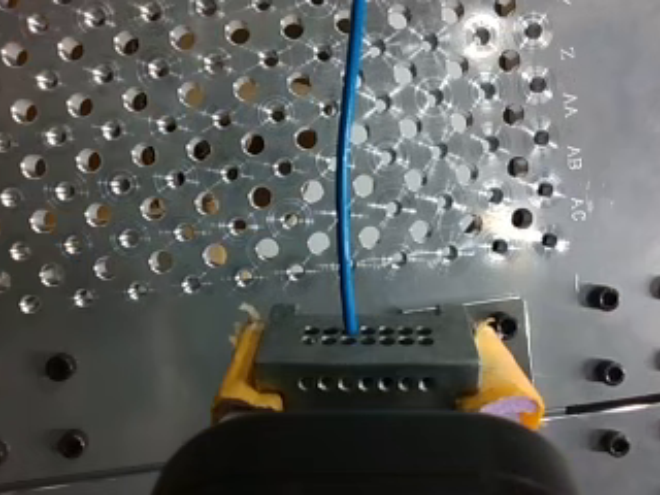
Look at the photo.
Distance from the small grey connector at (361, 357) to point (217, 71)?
15.6 centimeters
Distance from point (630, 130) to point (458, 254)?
8.2 centimeters
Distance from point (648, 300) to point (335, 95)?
14.8 centimeters
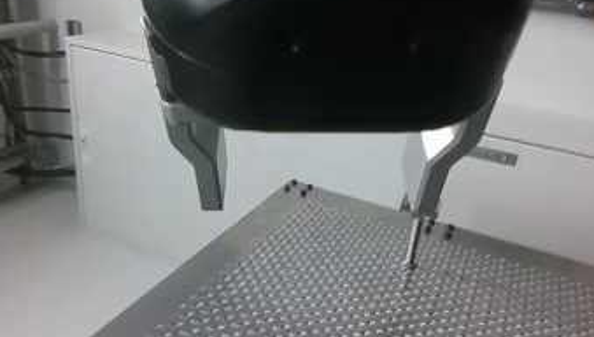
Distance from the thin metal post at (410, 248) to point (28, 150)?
194.9 centimeters
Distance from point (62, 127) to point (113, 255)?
65.3 centimeters
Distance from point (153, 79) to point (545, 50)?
107.4 centimeters
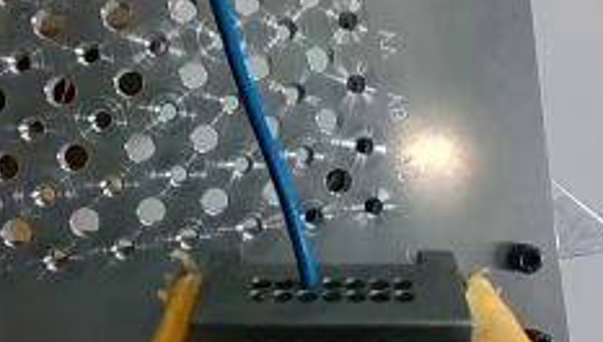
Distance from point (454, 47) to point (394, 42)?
2.0 centimeters
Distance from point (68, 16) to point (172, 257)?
7.9 centimeters
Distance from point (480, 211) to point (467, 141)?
2.4 centimeters
